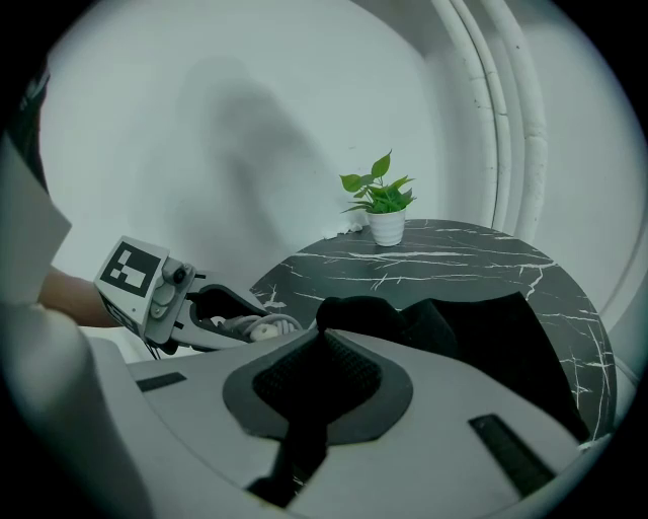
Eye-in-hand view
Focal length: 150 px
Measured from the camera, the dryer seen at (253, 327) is 17cm away.
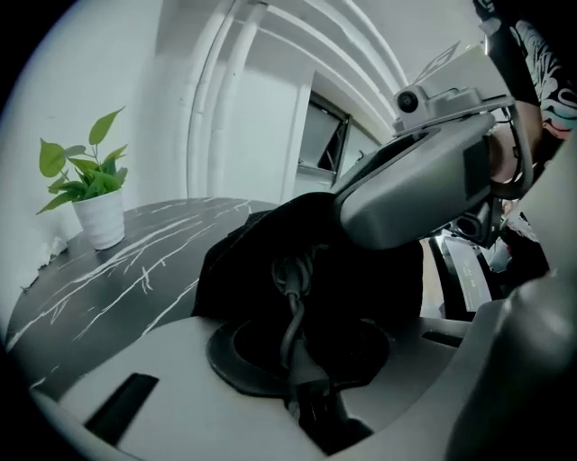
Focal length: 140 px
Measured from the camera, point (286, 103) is 78cm away.
